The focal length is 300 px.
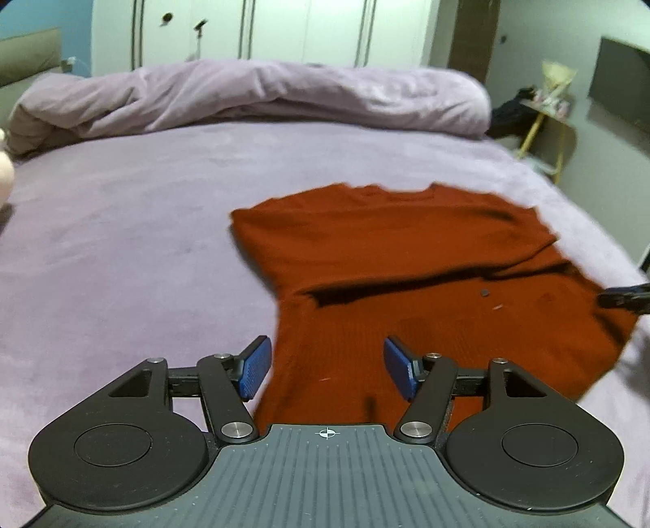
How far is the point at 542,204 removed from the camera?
51.2 cm

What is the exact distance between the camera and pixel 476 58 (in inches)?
95.30

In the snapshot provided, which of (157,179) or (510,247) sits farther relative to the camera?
(157,179)

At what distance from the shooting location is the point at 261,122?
71.3cm

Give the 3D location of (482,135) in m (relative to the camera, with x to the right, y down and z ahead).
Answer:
(0.530, -0.453, 0.857)

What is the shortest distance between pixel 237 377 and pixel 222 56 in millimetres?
2138

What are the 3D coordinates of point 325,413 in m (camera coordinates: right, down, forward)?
(0.000, 0.090, 0.175)

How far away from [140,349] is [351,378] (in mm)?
164

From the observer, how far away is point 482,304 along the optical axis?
26.9 cm

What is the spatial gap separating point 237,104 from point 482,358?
2.530ft

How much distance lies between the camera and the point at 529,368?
20.8cm

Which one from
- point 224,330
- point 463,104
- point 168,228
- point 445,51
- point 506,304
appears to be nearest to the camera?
point 224,330

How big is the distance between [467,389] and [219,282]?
0.770ft

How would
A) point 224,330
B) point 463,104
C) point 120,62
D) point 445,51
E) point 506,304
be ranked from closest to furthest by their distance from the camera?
1. point 224,330
2. point 506,304
3. point 463,104
4. point 120,62
5. point 445,51

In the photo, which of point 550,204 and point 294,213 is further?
point 550,204

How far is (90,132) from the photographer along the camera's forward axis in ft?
1.939

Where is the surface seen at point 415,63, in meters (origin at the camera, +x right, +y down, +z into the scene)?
(0.635, -1.458, 1.727)

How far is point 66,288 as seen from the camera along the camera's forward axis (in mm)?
232

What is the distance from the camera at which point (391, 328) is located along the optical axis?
9.24 inches

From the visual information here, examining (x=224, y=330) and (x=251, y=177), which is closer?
(x=224, y=330)

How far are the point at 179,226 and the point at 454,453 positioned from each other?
1.168 ft

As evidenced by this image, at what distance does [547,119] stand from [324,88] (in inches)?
82.58

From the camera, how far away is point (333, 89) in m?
0.687
